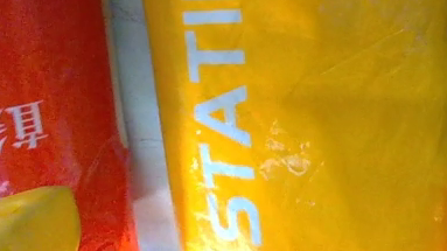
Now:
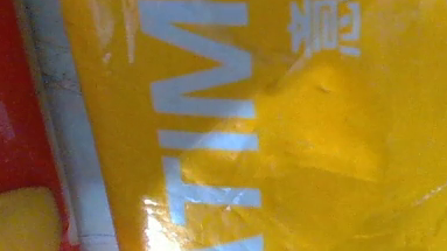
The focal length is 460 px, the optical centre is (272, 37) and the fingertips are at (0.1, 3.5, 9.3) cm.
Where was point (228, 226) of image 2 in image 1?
[225, 80]
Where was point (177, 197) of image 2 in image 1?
[194, 61]
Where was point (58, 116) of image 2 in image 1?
[119, 44]
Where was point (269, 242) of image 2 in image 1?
[250, 90]
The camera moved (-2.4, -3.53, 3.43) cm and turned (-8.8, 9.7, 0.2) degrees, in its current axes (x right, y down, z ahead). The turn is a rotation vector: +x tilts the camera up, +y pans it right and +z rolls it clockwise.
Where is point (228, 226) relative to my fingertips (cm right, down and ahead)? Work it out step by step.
Match in image 1: (225, 80)
Lens distortion: small
With the camera's turn undone = (225, 80) rotated by (8.8, -9.7, -0.2) degrees = (144, 10)
Shift in y = 10 - 226 = -216 px
Pixels from centre = 10 - 37 = -27 px
Depth = (focal length × move down - pixels from centre × move ahead) / shift = (460 × (-3.53) - (-27) × 3.43) / (-216) = (-1623.8 - (-92.61)) / (-216) = -1531.19 / (-216) = 7.1 cm
Right of the camera = (x - centre x) × depth / focal length = (228 - 272) × 7.1 / 460 = -0.7 cm
Down from the camera = (y - centre y) × depth / focal length = (226 - 37) × 7.1 / 460 = 2.9 cm
From the fingertips = (right, down, depth) - fingertips = (-0.7, 2.9, 7.1) - (0.1, 3.5, 9.3) = (-0.8, -0.6, -2.2) cm
Between the fingers? maybe
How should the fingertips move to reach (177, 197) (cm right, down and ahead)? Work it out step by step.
Match in image 1: (194, 61)
Lens distortion: small
With the camera's turn undone = (194, 61) rotated by (8.8, -9.7, -0.2) degrees = (110, -10)
Shift in y = -10 - 197 = -207 px
Pixels from centre = -10 - 37 = -47 px
Depth = (focal length × move down - pixels from centre × move ahead) / shift = (460 × (-3.53) - (-47) × 3.43) / (-207) = (-1623.8 - (-161.21)) / (-207) = -1462.59 / (-207) = 7.1 cm
Right of the camera = (x - centre x) × depth / focal length = (177 - 272) × 7.1 / 460 = -1.5 cm
Down from the camera = (y - centre y) × depth / focal length = (197 - 37) × 7.1 / 460 = 2.5 cm
From the fingertips = (right, down, depth) - fingertips = (-1.5, 2.5, 7.1) - (0.1, 3.5, 9.3) = (-1.6, -1.0, -2.2) cm
Between the fingers? no
